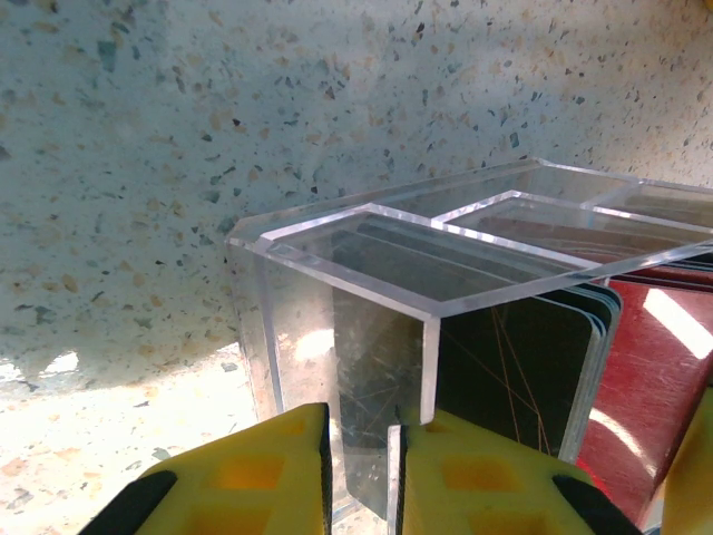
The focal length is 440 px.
camera to the spot at column 375, row 367 distance pls
A rough figure will do. 8 centimeters
Depth comparison between the spot at column 477, row 145 and the spot at column 374, row 447: which is farther? the spot at column 477, row 145
Give me the range from the camera to the spot at column 228, row 379. A rough figure will do. 10 centimeters
